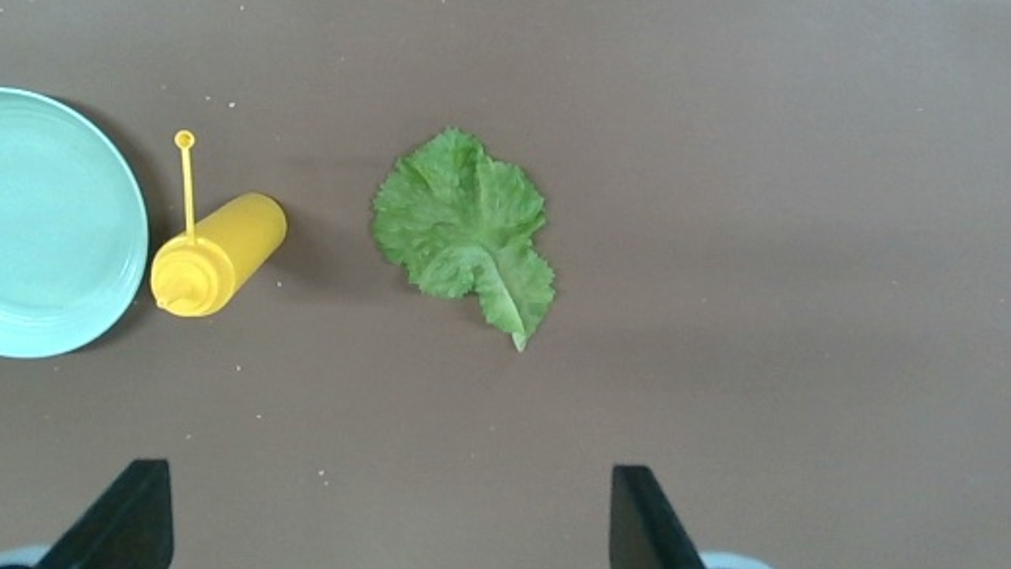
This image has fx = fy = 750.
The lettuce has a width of 14.3 centimetres.
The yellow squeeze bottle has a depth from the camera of 41.2 centimetres.
